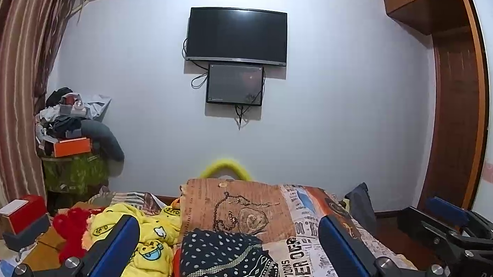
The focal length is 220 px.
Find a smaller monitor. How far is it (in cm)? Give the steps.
Pixel: (234, 84)
Edge pixels: (206, 85), (263, 87)
Apparent size = sqrt((263 - 206)^2 + (87 - 85)^2) = 57 px
Physical size ≈ 39.9 cm
Depth = focal length * physical size / apparent size = 220 * 39.9 / 57 = 154.0 cm
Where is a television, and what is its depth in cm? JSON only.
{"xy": [237, 34], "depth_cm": 137.5}
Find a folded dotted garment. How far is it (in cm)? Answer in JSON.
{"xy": [228, 270], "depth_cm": 41.3}
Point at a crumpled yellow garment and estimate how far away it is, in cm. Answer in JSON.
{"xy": [144, 263], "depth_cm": 45.8}
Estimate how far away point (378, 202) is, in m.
1.733
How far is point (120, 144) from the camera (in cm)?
161.2
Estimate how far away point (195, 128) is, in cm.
159.3
